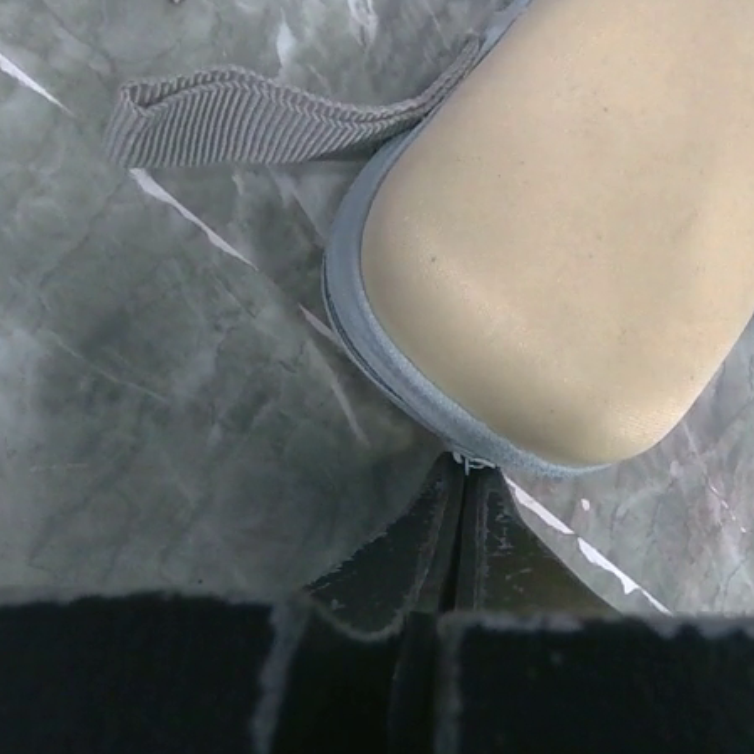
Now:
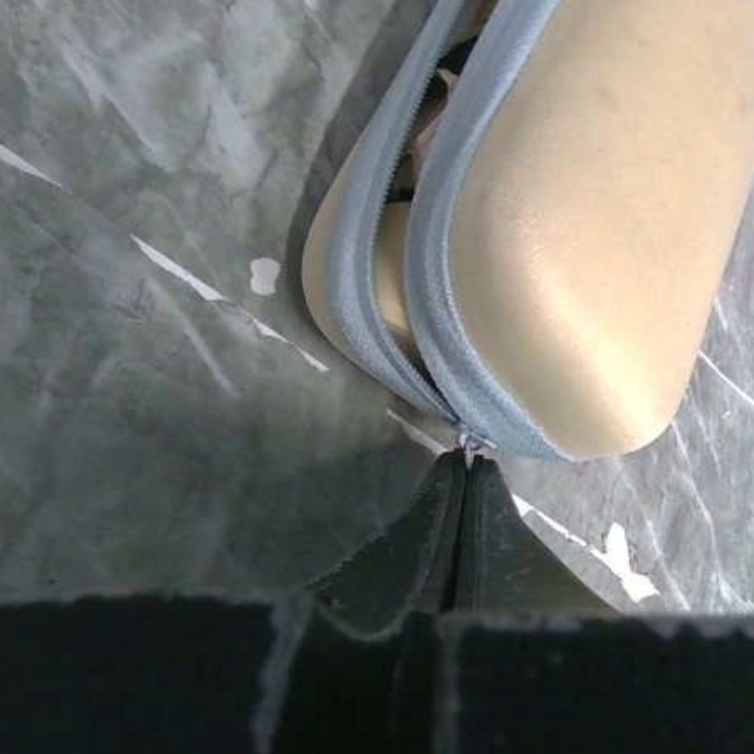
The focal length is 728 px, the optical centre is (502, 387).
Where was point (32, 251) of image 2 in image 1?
[223, 313]
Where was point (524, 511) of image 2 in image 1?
[629, 589]
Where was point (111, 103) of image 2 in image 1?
[297, 200]
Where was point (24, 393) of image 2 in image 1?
[201, 424]
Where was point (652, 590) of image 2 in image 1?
out of view
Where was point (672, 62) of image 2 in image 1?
out of view
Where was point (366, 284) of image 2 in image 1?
moved
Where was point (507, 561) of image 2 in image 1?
on the gripper
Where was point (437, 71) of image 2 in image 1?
moved
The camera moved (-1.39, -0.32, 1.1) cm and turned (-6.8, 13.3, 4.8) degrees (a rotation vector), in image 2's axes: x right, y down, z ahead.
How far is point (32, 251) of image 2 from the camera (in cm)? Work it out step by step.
Match in image 1: (223, 313)
Lens distortion: small
Corrected for the turn = (223, 313) rotated by (6.8, -13.3, -4.8) degrees = (-12, 243)
Parallax in x = -12 − 32 = -44 px
Pixels from centre = -12 − 502 = -514 px
Depth = (focal length × move right − pixels from centre × move ahead) ÷ parallax = (728 × (-1.39) − (-514) × 1.1) ÷ (-44) = (-1011.92 − (-565.4)) ÷ (-44) = -446.52 ÷ (-44) = 10.1 cm
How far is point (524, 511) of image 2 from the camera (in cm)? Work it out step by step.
Match in image 1: (629, 589)
Lens distortion: small
Corrected for the turn = (629, 589) rotated by (6.8, -13.3, -4.8) degrees = (470, 492)
Parallax in x = 470 − 524 = -54 px
Pixels from centre = 470 − 502 = -32 px
Depth = (focal length × move right − pixels from centre × move ahead) ÷ parallax = (728 × (-1.39) − (-32) × 1.1) ÷ (-54) = (-1011.92 − (-35.2)) ÷ (-54) = -976.72 ÷ (-54) = 18.1 cm
